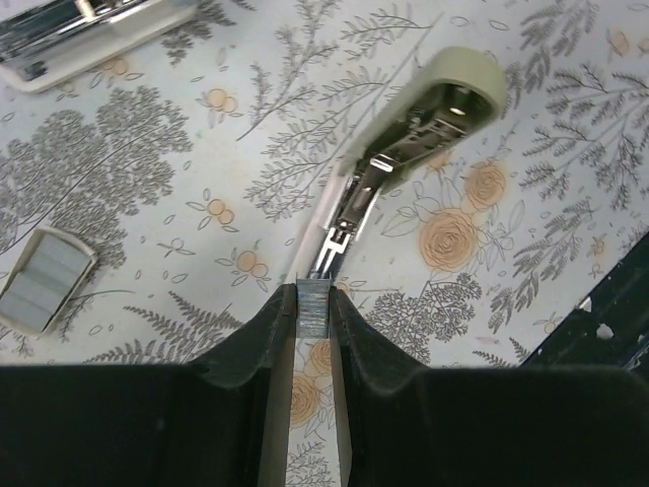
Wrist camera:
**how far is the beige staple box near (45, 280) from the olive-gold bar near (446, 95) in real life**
About 0.224 metres.

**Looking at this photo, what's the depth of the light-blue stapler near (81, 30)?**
About 0.183 metres.

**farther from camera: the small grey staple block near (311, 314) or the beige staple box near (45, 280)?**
The beige staple box.

